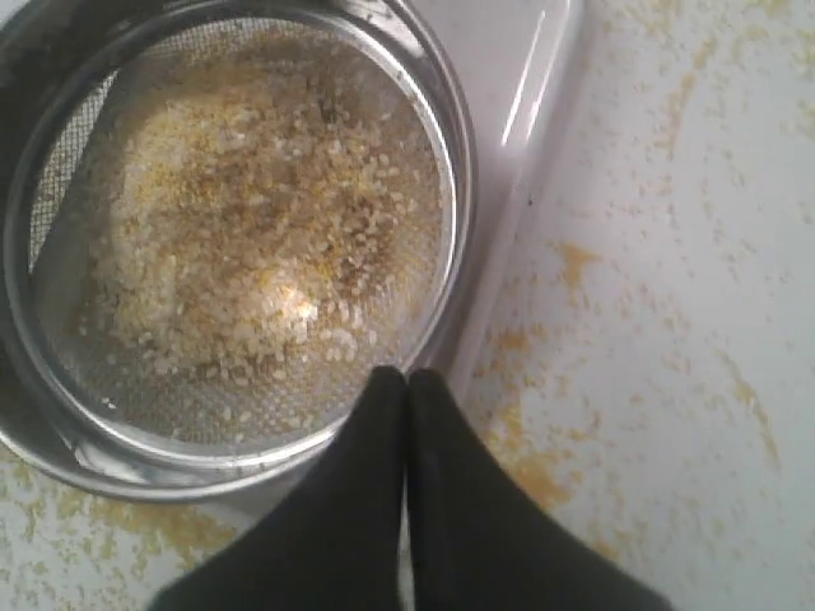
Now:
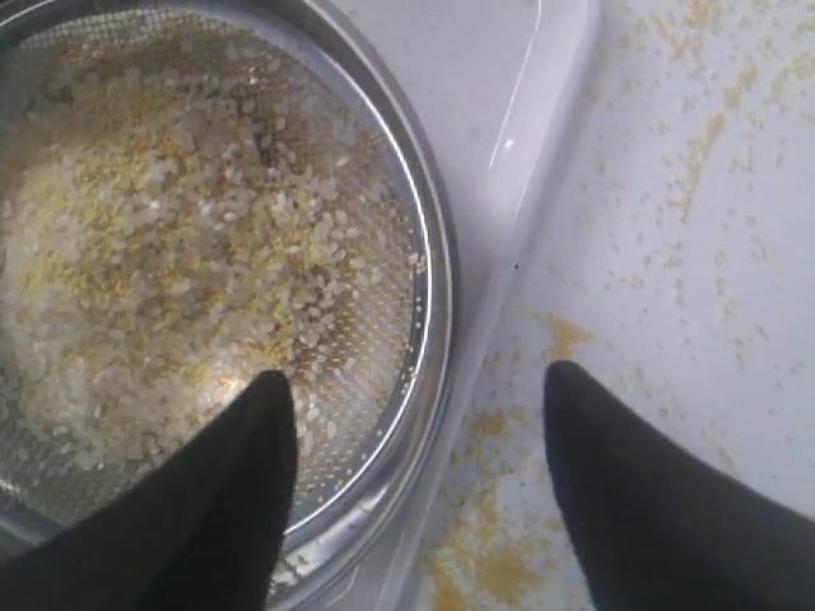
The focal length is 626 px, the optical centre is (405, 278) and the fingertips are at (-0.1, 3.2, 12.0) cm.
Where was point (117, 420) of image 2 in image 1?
[195, 320]
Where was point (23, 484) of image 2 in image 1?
[107, 387]
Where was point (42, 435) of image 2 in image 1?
[129, 343]
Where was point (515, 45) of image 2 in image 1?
[520, 33]
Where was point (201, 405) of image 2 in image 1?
[265, 310]
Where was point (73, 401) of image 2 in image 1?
[161, 301]
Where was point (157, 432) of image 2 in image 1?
[226, 334]
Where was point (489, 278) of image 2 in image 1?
[506, 209]
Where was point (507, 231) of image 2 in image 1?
[520, 167]
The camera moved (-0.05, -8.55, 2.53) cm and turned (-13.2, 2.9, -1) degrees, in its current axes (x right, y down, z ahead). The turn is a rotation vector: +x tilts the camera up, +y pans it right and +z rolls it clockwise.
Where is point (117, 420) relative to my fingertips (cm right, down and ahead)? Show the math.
Match in image 1: (195, 320)
Lens distortion: small
With the camera's turn undone = (195, 320) rotated by (13.2, -2.9, 1) degrees = (157, 170)
Parallax in y = 170 − 420 = -250 px
Pixels from centre = 170 − 278 = -108 px
Depth = (focal length × move down − pixels from centre × move ahead) ÷ parallax = (626 × (-8.55) − (-108) × 2.53) ÷ (-250) = (-5352.3 − (-273.24)) ÷ (-250) = -5079.06 ÷ (-250) = 20.3 cm
Right of the camera = (x − centre x) × depth ÷ focal length = (117 − 405) × 20.3 ÷ 626 = -9.3 cm
Down from the camera = (y − centre y) × depth ÷ focal length = (420 − 278) × 20.3 ÷ 626 = 4.6 cm
From the fingertips = (right, down, depth) − fingertips = (-9.3, 4.6, 20.3) − (-0.1, 3.2, 12.0) = (-9.2, 1.4, 8.3) cm
Between the fingers? no
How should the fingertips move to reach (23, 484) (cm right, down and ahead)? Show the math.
Match in image 1: (107, 387)
Lens distortion: small
With the camera's turn undone = (107, 387) rotated by (13.2, -2.9, 1) degrees = (70, 237)
Parallax in y = 237 − 484 = -247 px
Pixels from centre = 237 − 278 = -41 px
Depth = (focal length × move down − pixels from centre × move ahead) ÷ parallax = (626 × (-8.55) − (-41) × 2.53) ÷ (-247) = (-5352.3 − (-103.73)) ÷ (-247) = -5248.57 ÷ (-247) = 21.2 cm
Right of the camera = (x − centre x) × depth ÷ focal length = (23 − 405) × 21.2 ÷ 626 = -12.9 cm
Down from the camera = (y − centre y) × depth ÷ focal length = (484 − 278) × 21.2 ÷ 626 = 7.0 cm
From the fingertips = (right, down, depth) − fingertips = (-12.9, 7.0, 21.2) − (-0.1, 3.2, 12.0) = (-12.8, 3.8, 9.2) cm
Between the fingers? no
